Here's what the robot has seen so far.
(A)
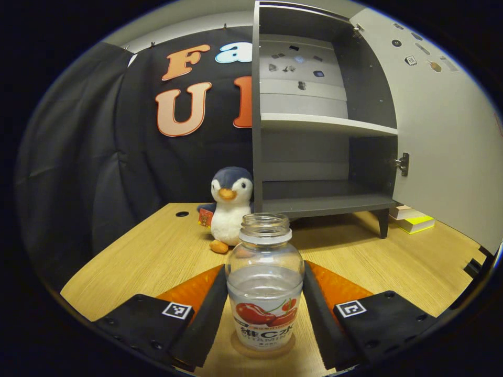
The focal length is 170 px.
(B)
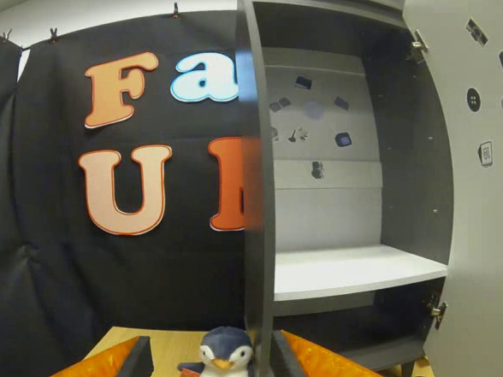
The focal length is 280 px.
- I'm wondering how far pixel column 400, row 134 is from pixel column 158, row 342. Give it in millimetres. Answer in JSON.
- {"answer_mm": 920}
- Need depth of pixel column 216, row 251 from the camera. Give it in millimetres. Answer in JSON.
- {"answer_mm": 789}
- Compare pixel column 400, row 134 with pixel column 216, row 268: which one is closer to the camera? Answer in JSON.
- {"answer": "pixel column 400, row 134"}
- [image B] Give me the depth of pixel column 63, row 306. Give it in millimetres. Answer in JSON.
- {"answer_mm": 708}
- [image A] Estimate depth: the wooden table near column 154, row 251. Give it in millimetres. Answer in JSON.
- {"answer_mm": 373}
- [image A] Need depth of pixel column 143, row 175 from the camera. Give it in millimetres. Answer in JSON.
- {"answer_mm": 779}
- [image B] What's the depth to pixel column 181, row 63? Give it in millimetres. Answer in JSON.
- {"answer_mm": 851}
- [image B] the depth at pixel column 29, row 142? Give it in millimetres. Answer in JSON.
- {"answer_mm": 748}
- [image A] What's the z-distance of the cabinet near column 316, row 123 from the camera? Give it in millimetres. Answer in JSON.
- {"answer_mm": 284}
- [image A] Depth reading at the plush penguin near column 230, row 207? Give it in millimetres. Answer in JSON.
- {"answer_mm": 379}
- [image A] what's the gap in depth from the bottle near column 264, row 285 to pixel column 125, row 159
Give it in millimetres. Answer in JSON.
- {"answer_mm": 611}
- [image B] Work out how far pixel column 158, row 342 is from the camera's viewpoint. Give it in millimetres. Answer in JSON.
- {"answer_mm": 663}
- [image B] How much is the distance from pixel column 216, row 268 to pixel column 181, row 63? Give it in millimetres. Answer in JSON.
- {"answer_mm": 789}
